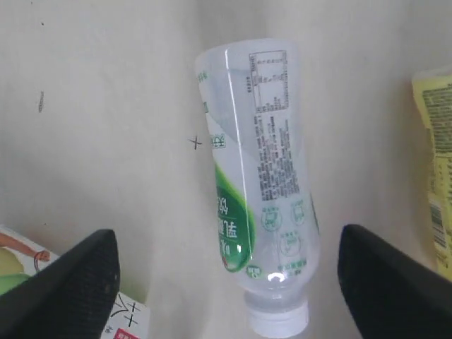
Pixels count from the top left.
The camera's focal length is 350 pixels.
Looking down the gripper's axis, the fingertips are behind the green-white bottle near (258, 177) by 7 cm.
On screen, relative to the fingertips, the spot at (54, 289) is lower.
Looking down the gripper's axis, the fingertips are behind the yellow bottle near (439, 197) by 12 cm.
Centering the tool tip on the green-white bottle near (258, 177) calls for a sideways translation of 2 cm right.
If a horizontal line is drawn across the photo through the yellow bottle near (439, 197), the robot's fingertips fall below it.
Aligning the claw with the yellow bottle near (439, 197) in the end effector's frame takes 15 cm right and 4 cm down.
